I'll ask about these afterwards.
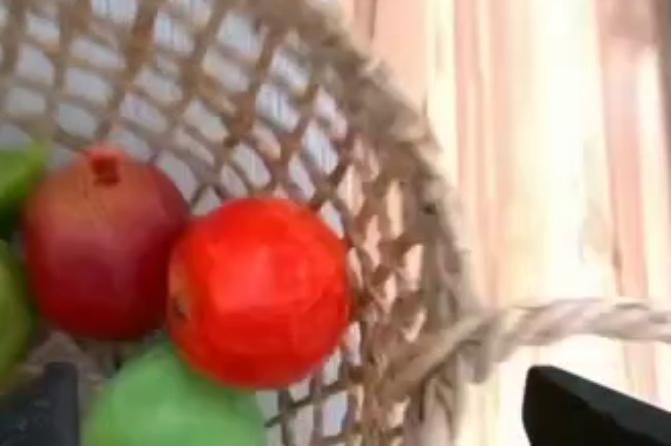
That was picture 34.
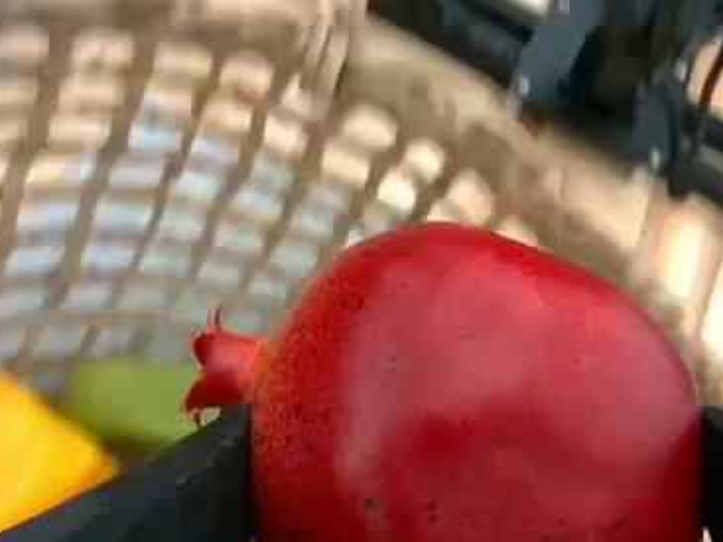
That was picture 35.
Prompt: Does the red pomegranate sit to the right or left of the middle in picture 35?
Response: Right.

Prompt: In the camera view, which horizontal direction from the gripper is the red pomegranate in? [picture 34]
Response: Left.

